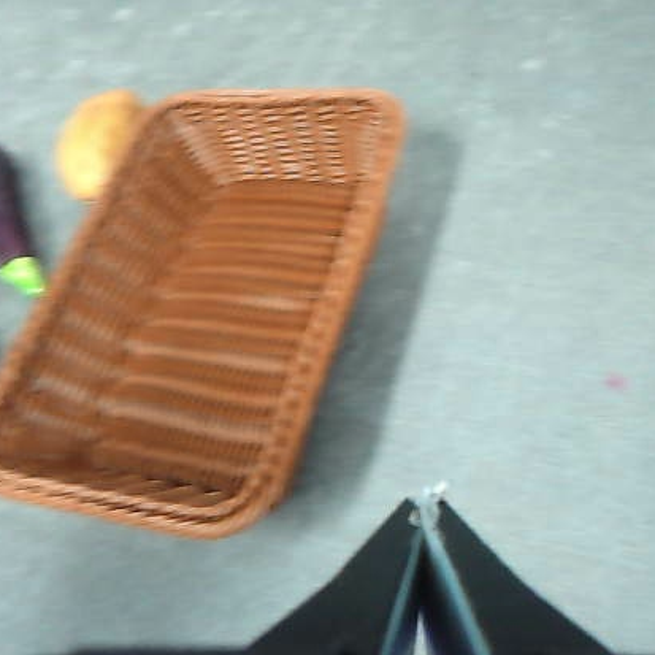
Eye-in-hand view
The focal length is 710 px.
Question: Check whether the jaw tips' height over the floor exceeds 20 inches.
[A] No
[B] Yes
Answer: A

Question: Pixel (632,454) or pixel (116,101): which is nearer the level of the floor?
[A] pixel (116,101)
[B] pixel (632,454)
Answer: B

